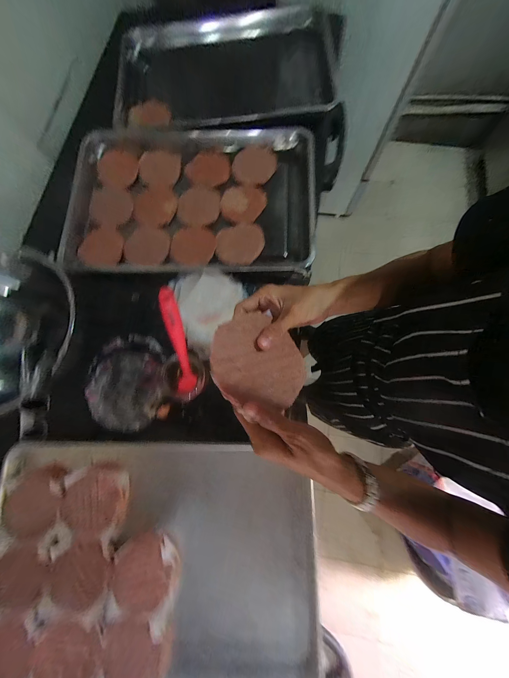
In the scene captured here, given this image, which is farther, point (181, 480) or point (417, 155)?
point (417, 155)

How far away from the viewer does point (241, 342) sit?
9.32 inches

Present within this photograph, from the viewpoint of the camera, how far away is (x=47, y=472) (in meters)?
0.42

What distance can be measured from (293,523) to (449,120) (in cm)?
233.0

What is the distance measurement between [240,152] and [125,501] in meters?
0.81

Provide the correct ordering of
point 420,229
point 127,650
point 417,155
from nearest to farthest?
point 127,650 → point 417,155 → point 420,229

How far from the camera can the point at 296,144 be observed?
54.0 centimetres

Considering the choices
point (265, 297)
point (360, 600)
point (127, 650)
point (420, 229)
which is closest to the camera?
point (265, 297)

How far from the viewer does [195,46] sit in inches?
26.90

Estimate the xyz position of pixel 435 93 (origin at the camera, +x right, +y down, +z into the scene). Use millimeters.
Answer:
(1063, -1439, 1254)

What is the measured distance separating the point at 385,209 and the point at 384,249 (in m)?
0.31

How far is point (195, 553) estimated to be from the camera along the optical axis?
0.41m

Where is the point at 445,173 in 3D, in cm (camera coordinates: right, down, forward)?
(131.2, -113.4, 146.6)

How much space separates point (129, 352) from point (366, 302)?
1.496 feet

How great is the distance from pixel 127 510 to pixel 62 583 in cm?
14.8

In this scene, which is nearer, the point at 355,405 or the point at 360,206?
the point at 355,405

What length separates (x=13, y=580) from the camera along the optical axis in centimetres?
37.7

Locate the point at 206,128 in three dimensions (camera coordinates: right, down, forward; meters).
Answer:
(-0.120, -0.523, 0.531)

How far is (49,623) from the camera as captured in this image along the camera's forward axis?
1.188 ft

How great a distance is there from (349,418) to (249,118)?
753mm

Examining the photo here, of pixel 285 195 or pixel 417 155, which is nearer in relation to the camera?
pixel 285 195

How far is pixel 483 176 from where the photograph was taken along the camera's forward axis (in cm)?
143.0

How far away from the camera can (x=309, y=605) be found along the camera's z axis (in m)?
0.39
